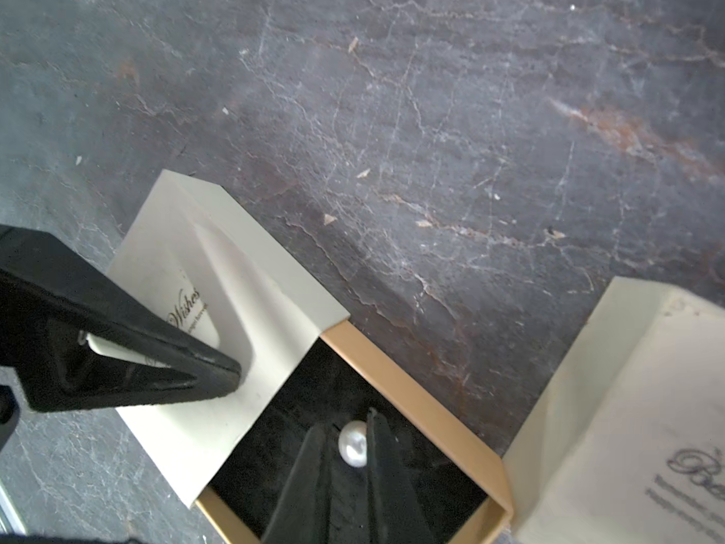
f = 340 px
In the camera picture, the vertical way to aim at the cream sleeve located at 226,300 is up.
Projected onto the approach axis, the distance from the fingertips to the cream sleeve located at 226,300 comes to 4.7 centimetres.
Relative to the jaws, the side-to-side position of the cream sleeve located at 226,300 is 4.6 centimetres left.
